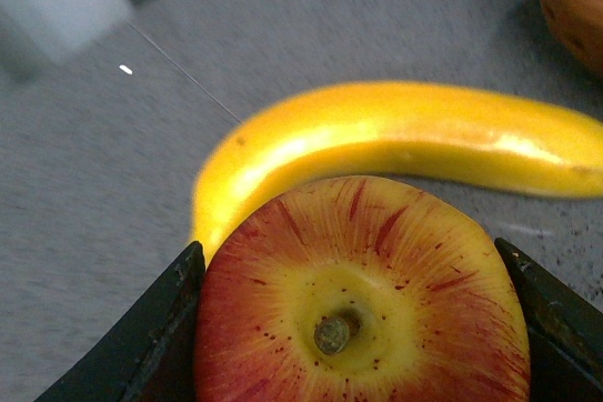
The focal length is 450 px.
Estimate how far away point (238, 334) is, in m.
0.07
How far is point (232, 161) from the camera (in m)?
0.21
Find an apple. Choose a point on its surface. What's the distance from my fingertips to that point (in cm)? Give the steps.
Where the fingertips would meet: at (338, 247), depth ≈ 10.2 cm
Apple: at (358, 297), depth ≈ 7.5 cm
Forward = object depth - fingertip depth = 7.5 - 10.2 = -2.7 cm
Right of the fingertips ≈ 0.1 cm
Down from the fingertips ≈ 0.3 cm
Distance = √(forward² + right² + down²) = √((-2.7)² + 0.1² + 0.3²) = 2.7 cm
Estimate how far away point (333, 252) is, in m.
0.08
